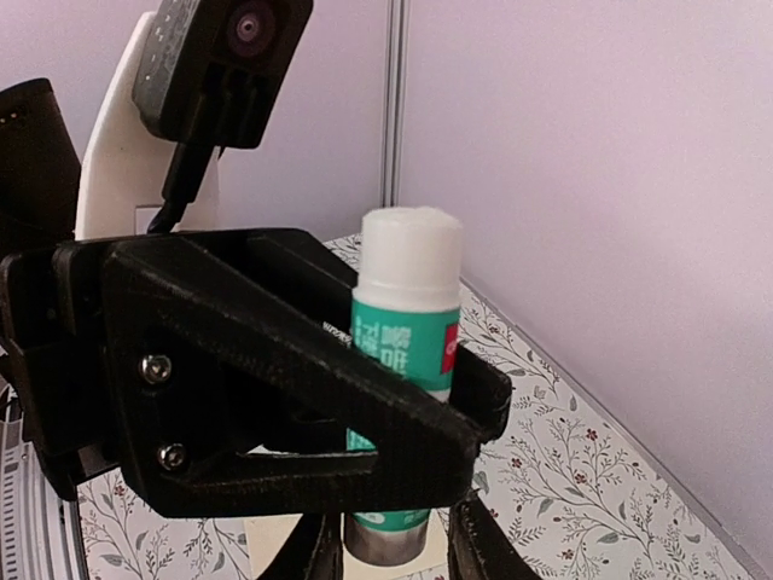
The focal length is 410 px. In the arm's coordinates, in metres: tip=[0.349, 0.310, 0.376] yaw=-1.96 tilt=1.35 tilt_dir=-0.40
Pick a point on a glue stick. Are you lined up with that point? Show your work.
Glue stick: pixel (406, 293)
Spot straight below the gripper: (393, 498)
Offset right in the picture ≈ 0.000 m
Offset up in the picture ≈ 0.009 m
Picture right, in the arm's axes = (cos(yaw), sin(yaw)) = (cos(-1.96), sin(-1.96)) = (-0.379, -0.925)
Picture up, in the arm's axes = (-sin(yaw), cos(yaw)) = (0.925, -0.379)
Move = offset right * picture right + offset up * picture up = 0.000 * (-0.379, -0.925) + 0.009 * (0.925, -0.379) = (0.008, -0.003) m
New position = tip + move = (0.349, 0.310) + (0.008, -0.003) = (0.357, 0.307) m
Length of the move = sqrt(0.008^2 + (-0.003)^2) = 0.009 m
Lined up (within 0.02 m)? 0.009 < 0.02, so yes
